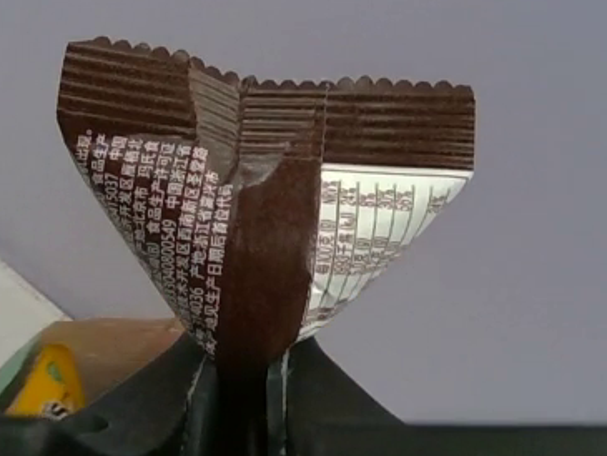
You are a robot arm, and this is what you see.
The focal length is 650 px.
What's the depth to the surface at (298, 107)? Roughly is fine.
95 mm

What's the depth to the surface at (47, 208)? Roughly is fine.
590 mm

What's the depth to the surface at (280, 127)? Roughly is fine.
94 mm

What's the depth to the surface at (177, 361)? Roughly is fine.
98 mm

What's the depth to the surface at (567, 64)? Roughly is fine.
373 mm

